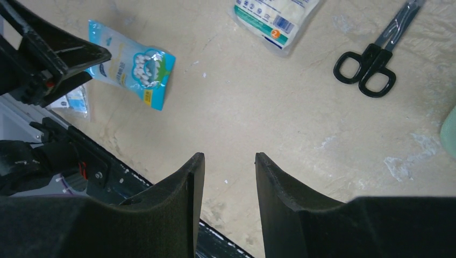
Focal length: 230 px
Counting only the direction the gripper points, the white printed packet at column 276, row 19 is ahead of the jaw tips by 18 cm.
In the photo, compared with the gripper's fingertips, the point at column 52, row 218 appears lower.
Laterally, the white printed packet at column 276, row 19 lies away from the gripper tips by 5 cm right.
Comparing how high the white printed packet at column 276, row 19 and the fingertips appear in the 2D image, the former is higher.
